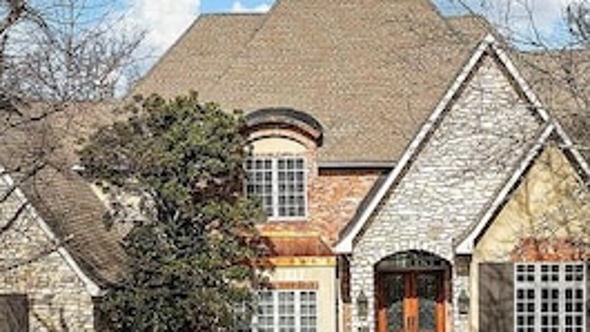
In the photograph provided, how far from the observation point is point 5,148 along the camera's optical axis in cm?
2143

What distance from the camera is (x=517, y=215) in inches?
749

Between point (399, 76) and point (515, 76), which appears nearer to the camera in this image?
point (515, 76)

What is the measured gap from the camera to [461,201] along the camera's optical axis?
20.0m

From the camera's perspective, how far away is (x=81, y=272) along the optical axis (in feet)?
62.5

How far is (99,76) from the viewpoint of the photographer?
1421 cm

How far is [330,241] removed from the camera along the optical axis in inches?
877

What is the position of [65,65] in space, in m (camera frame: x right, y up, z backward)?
(-3.48, 1.50, -13.57)

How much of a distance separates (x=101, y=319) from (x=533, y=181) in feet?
33.3

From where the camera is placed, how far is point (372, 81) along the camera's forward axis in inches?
940

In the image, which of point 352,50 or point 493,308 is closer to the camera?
point 493,308

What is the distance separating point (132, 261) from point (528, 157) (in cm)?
919

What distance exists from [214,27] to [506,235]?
488 inches

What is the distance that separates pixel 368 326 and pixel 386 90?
7000mm

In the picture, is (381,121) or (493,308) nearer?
(493,308)

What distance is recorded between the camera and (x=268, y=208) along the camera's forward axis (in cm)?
2261

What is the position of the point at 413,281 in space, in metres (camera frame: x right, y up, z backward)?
(2.98, -2.91, -21.56)

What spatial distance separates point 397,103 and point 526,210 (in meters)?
5.66

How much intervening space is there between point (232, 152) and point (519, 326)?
7806 millimetres

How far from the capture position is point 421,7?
25.0 metres

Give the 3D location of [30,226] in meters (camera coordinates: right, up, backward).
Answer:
(-5.88, -1.36, -19.50)
